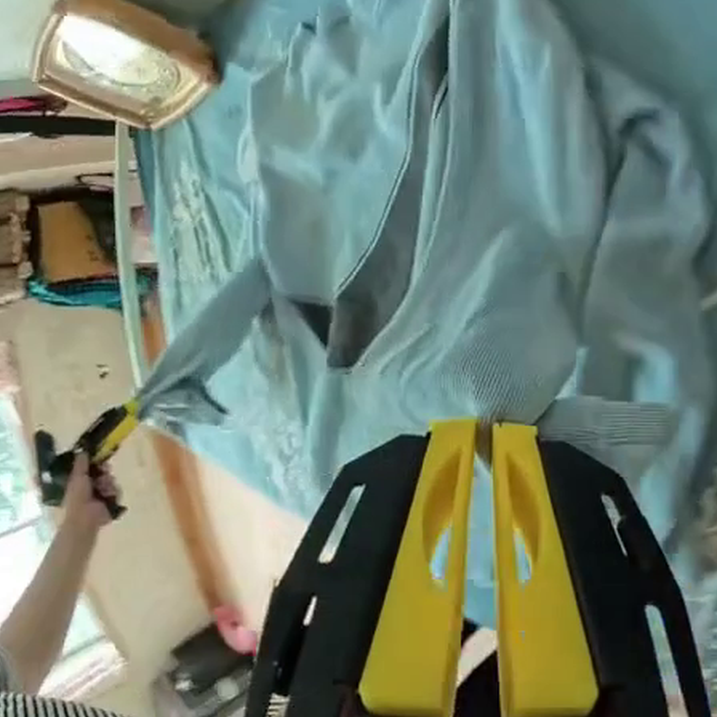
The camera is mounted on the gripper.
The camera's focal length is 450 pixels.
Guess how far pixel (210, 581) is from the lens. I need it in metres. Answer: 3.52
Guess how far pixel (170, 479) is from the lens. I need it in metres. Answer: 3.23
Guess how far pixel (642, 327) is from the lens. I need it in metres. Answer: 0.33
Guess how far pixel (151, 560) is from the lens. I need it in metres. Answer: 3.27
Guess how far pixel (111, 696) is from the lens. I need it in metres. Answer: 2.95
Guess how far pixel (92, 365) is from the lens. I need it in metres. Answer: 2.89
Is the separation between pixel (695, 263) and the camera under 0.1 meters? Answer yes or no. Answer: no
